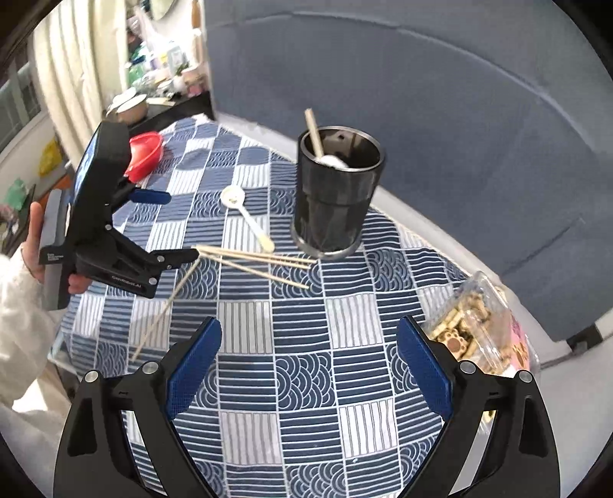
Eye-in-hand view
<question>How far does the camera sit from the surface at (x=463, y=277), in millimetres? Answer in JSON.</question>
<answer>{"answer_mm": 343}</answer>
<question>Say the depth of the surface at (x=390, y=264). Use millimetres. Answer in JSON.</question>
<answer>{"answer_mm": 354}</answer>
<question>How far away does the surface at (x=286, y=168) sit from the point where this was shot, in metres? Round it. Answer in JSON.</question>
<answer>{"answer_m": 0.46}</answer>
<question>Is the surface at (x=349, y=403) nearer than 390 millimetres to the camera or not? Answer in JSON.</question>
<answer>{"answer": true}</answer>
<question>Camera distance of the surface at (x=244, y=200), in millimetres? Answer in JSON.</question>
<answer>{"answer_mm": 406}</answer>
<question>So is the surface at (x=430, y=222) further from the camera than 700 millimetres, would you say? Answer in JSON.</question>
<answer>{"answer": false}</answer>
